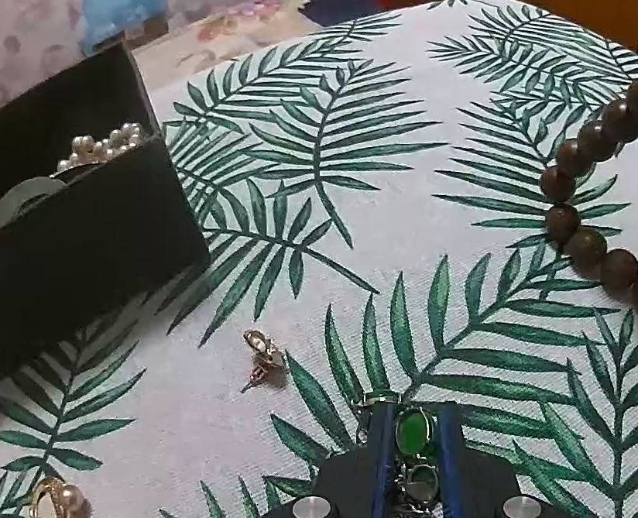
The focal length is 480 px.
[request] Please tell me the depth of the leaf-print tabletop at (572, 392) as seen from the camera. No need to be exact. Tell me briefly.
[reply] Seen from the camera, the leaf-print tabletop at (572, 392) lies at a depth of 12 cm.
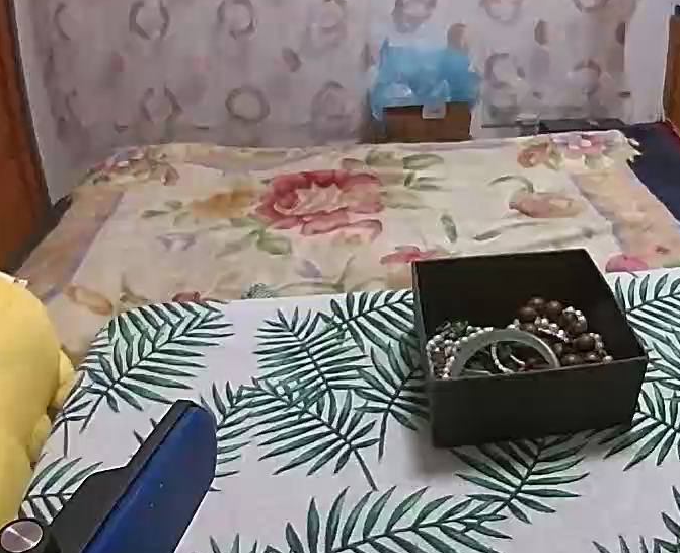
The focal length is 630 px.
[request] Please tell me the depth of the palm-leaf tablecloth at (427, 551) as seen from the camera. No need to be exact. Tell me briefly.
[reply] Seen from the camera, the palm-leaf tablecloth at (427, 551) lies at a depth of 30 cm.
